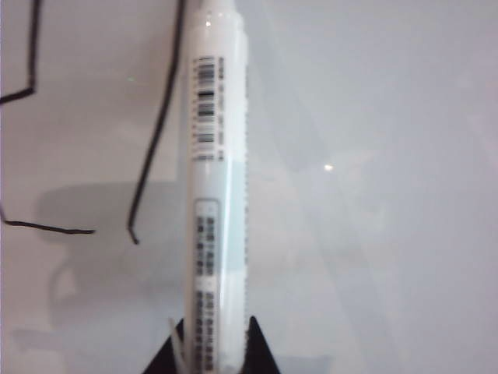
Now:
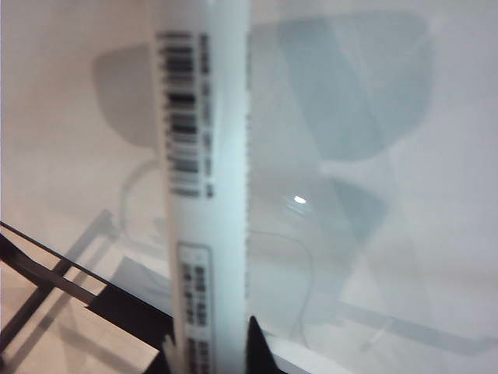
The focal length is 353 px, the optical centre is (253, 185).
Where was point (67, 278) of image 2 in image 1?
out of view
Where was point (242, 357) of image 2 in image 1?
moved
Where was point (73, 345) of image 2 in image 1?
out of view
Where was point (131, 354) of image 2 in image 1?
out of view
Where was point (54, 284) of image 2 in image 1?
out of view
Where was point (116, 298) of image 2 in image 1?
out of view
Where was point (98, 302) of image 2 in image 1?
out of view
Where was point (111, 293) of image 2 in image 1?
out of view
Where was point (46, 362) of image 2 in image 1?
out of view
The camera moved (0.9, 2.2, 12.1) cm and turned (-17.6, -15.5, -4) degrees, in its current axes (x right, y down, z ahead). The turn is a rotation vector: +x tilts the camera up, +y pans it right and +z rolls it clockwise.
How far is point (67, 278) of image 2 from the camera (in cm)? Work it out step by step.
In image 1: out of view, so can't triangulate
Estimated depth: about 81.3 cm
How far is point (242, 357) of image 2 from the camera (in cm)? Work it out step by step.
In image 1: it moved, so can't triangulate
Estimated depth: about 7.9 cm
